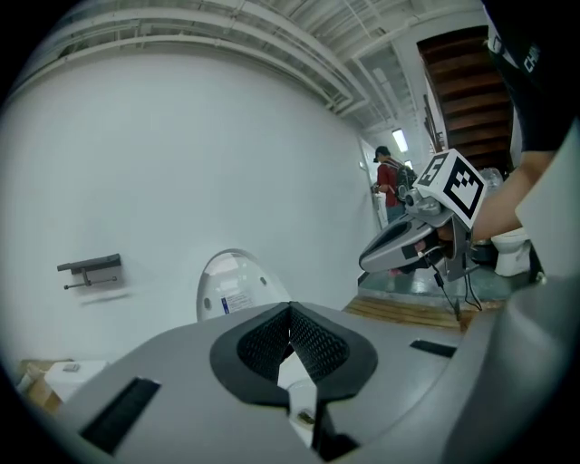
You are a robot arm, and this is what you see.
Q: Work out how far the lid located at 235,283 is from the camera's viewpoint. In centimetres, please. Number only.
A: 55.5
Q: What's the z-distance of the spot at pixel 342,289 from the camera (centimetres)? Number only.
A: 121.8
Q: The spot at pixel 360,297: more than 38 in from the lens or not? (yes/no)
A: yes
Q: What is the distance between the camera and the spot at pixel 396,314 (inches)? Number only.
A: 35.5
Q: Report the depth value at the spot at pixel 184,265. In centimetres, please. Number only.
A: 50.5
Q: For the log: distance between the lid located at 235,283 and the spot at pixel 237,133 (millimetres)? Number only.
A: 831
